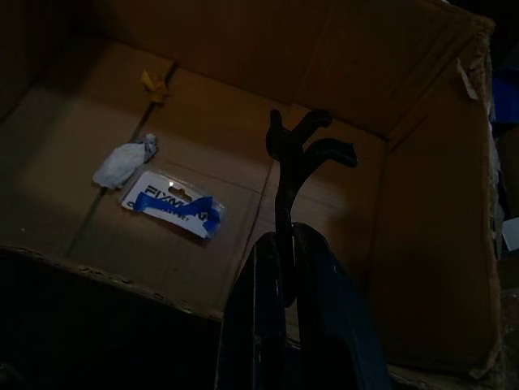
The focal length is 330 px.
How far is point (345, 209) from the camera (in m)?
0.363
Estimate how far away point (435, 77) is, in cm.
32.4
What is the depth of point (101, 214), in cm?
32.6
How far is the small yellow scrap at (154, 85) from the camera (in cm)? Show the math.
Actual span ≈ 4.0 cm
Endpoints: (149, 72), (162, 103)
Span in pixels = √((162 - 149)² + (103 - 72)²) = 34 px
Distance from the camera = focal length · actual span / span in pixels = 330 · 4.0 / 34 = 38.8 cm
